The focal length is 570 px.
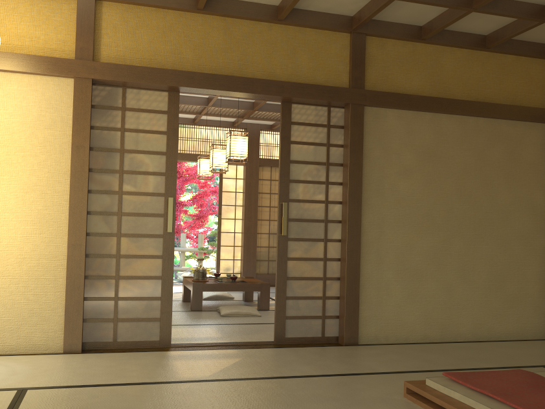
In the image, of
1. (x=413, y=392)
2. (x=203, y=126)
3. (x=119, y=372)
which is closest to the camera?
(x=413, y=392)

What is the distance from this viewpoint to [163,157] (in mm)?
5019

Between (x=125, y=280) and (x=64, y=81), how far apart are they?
5.63 feet

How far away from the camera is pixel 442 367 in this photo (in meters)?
4.44

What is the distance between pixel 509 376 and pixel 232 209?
7.55 metres

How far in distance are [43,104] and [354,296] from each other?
3143 mm

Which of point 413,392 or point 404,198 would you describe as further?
point 404,198

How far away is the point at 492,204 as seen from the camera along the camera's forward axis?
5763 millimetres

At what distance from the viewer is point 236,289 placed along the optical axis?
7.26m

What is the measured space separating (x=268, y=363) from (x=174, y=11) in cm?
305

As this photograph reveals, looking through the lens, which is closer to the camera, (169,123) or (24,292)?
(24,292)

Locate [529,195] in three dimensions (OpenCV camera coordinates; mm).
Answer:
(2635, -89, 5886)

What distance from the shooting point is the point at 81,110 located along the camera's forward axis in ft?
15.3

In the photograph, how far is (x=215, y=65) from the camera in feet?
16.5

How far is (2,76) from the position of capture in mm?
4571

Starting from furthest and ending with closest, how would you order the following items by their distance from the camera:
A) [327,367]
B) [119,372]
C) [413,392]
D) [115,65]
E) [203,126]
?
[203,126] → [115,65] → [327,367] → [119,372] → [413,392]

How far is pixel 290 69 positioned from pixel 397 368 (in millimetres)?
2743

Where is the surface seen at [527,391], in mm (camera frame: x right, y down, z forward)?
(1402, 1028, 3139)

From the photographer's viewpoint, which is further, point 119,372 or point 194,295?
point 194,295

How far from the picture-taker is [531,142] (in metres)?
5.92

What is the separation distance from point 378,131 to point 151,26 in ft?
7.41

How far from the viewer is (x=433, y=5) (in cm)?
470

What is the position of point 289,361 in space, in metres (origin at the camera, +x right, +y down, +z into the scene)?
(0.13, 1.23, 4.49)
